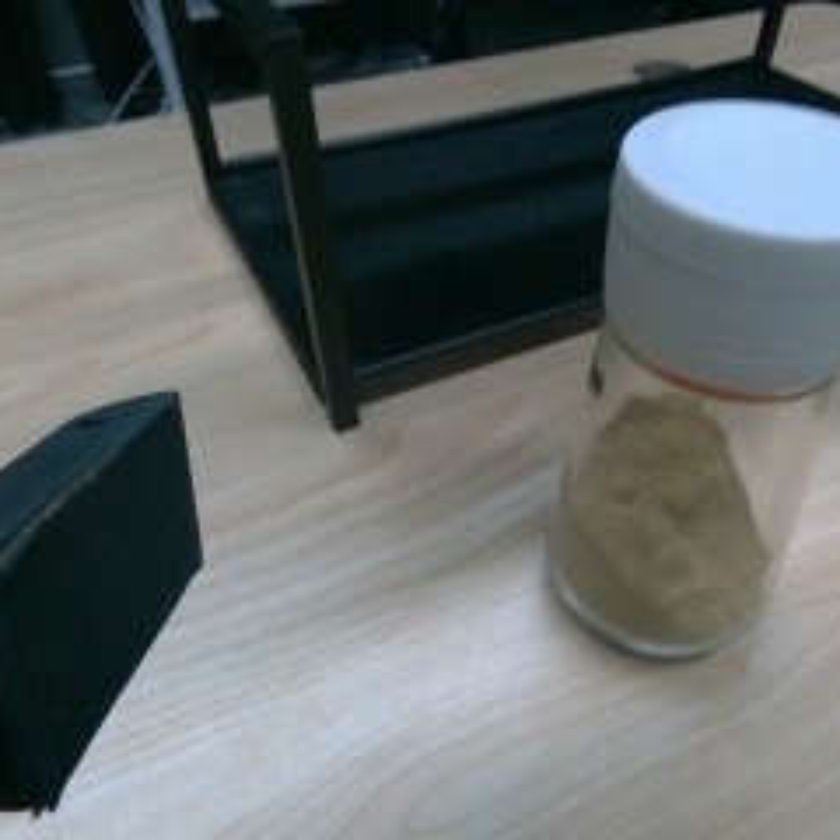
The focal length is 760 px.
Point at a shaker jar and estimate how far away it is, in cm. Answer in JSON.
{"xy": [771, 194], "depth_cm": 13.0}
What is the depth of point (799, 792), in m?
0.18
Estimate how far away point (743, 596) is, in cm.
19.4
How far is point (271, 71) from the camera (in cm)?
18.7
